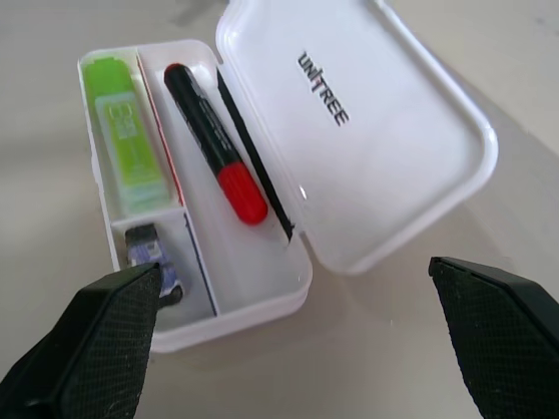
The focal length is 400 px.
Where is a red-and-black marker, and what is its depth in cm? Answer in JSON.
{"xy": [241, 190], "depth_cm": 22.1}
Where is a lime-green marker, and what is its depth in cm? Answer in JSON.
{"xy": [141, 182], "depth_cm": 21.3}
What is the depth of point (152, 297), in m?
0.095
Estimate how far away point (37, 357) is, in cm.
6.0
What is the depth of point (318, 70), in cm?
19.4
